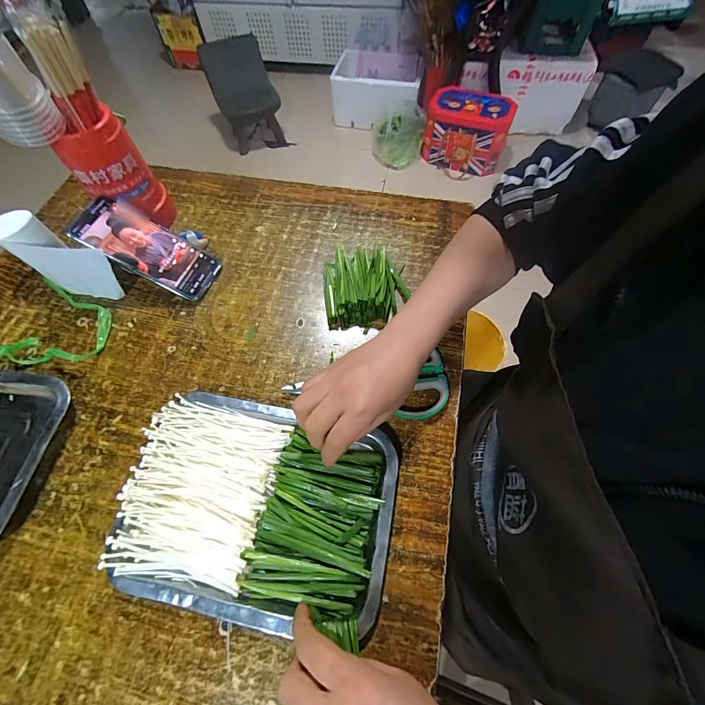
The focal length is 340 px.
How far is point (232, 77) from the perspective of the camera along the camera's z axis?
1327 millimetres

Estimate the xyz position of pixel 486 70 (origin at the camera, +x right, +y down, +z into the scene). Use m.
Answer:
(0.503, -1.056, 1.272)

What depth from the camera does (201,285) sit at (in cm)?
46.2

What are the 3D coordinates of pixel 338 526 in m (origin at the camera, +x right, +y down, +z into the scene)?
(-0.013, 0.165, 0.323)

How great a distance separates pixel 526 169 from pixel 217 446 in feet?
1.323

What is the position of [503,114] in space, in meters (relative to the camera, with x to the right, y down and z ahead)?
(0.575, -0.911, 1.297)

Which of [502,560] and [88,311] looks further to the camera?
[88,311]

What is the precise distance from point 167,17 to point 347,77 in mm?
921

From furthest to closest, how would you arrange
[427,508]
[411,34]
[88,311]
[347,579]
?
[411,34] > [88,311] > [427,508] > [347,579]

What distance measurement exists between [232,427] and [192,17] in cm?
224.0

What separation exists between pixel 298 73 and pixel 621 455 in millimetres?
2023

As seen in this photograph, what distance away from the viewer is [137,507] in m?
0.324

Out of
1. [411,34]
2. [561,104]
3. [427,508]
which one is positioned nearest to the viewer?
[427,508]

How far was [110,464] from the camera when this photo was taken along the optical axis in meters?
0.363

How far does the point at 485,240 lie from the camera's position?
1.138 feet

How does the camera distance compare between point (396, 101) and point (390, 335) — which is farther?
point (396, 101)

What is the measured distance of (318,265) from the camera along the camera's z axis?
0.484m

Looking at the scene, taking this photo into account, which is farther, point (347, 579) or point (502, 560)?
point (347, 579)

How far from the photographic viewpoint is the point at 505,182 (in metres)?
0.335

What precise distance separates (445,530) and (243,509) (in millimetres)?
196

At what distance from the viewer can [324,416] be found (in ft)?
0.995

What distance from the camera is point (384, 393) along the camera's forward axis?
304 mm

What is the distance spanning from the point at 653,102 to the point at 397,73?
3.288 ft
